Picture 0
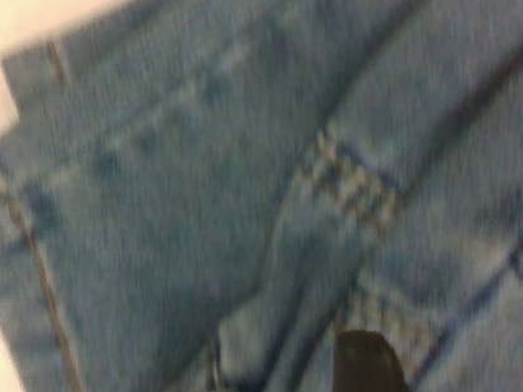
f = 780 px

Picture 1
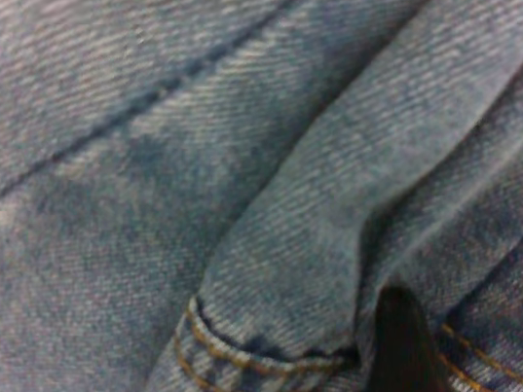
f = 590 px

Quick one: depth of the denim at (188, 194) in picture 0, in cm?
Approximately 21.5 centimetres
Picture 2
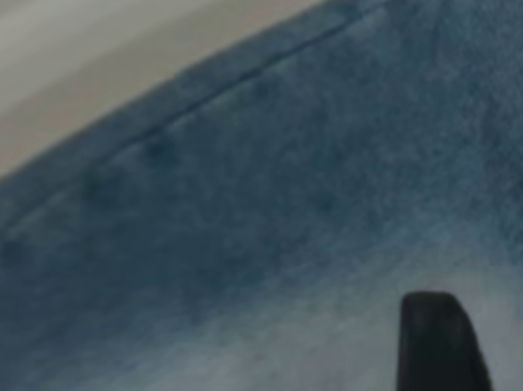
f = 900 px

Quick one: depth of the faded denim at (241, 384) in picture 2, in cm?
Approximately 27.5 centimetres
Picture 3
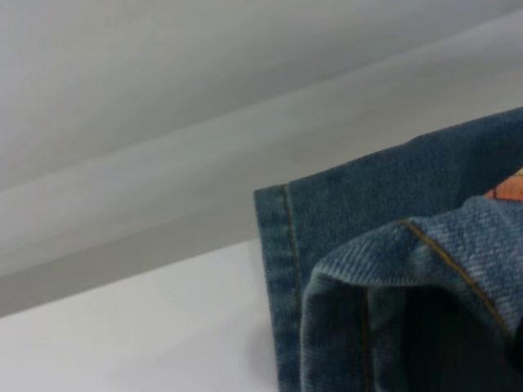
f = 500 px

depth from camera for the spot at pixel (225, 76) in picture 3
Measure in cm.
Approximately 26.9 centimetres
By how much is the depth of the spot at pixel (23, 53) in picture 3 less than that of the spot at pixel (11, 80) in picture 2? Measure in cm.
7.6 centimetres
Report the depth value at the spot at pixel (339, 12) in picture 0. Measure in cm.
Approximately 21.2 centimetres
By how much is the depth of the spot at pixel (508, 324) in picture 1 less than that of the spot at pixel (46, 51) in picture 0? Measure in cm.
11.7 centimetres
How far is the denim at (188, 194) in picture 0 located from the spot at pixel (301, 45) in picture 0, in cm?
Approximately 5.1 centimetres
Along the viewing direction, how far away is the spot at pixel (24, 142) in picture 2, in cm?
Approximately 30.7 centimetres
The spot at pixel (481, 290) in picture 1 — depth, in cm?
Approximately 10.2 centimetres
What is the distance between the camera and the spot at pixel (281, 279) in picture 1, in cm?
Approximately 8.9 centimetres
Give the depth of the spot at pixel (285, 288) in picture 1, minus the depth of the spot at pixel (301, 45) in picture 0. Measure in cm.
-12.4 centimetres
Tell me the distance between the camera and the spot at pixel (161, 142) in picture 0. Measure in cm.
Approximately 21.5 centimetres
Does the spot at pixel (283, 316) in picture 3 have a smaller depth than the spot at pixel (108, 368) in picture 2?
Yes
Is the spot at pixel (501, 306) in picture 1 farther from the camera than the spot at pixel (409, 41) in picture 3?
No
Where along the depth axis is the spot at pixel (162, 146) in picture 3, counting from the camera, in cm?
Approximately 28.0 centimetres
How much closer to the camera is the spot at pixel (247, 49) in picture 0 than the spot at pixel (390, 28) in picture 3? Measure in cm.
4.7 centimetres
